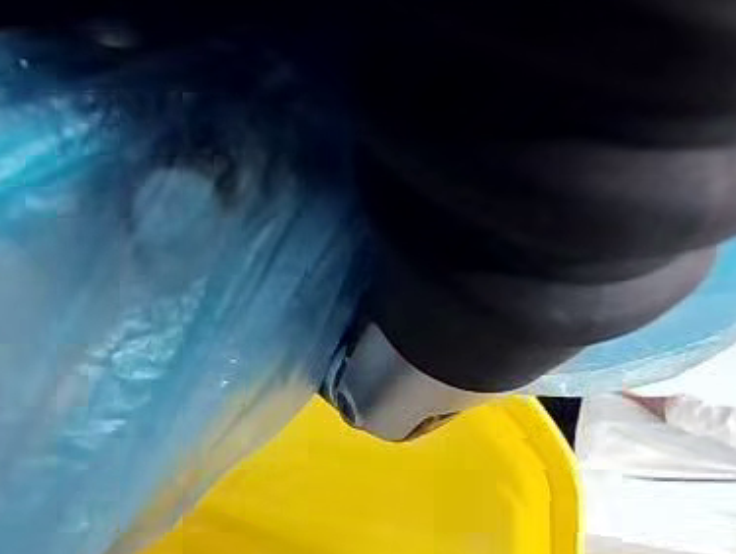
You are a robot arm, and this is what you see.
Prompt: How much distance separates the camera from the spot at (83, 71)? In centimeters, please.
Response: 7 centimeters

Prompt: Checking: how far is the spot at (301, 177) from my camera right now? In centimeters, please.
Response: 8 centimeters

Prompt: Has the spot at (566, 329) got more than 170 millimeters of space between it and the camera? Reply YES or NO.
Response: NO

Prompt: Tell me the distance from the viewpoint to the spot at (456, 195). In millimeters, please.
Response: 63 millimeters

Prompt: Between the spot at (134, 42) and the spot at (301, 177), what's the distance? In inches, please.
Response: 1 inch

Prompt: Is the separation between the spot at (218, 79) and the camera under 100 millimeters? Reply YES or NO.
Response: YES

